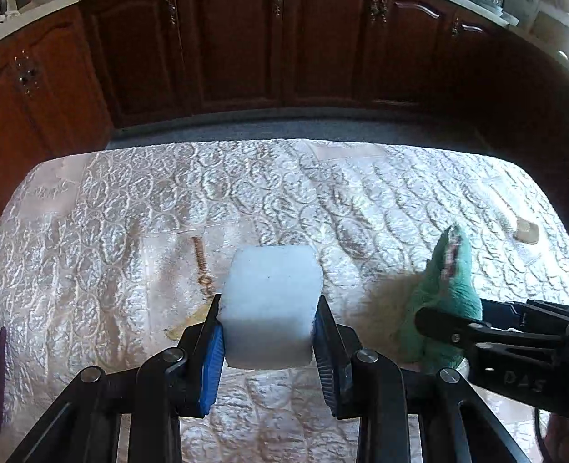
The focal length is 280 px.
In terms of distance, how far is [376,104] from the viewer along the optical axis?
1.268m

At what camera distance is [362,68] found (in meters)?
1.093

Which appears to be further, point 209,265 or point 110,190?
point 110,190

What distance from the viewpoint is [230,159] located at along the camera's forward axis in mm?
295

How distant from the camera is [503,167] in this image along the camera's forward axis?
341 millimetres

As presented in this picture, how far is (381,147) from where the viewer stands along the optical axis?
13.14 inches

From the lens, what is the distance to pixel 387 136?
1273 mm

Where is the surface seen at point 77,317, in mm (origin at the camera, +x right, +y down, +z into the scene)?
(-171, 71, 178)

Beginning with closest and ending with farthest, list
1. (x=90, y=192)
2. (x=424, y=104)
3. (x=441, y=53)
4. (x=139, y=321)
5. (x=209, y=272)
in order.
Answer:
(x=139, y=321) < (x=209, y=272) < (x=90, y=192) < (x=441, y=53) < (x=424, y=104)

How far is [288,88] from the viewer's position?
3.740 feet

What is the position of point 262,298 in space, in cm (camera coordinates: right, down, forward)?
(-0.8, 2.5, 10.2)

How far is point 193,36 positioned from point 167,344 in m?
1.115

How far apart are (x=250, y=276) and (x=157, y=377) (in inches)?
2.27

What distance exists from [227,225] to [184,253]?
46mm

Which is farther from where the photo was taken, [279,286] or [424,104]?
[424,104]

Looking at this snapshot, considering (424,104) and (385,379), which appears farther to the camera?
(424,104)

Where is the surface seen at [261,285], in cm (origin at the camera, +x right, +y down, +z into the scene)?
(-0.9, 2.1, 10.7)

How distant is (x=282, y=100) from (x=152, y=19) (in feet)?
2.249

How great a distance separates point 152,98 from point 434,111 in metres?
1.462

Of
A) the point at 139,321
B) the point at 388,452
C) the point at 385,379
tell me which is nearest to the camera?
the point at 388,452

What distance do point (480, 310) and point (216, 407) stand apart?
17.6 centimetres

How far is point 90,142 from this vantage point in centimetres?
88.5

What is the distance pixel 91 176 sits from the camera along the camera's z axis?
0.272m
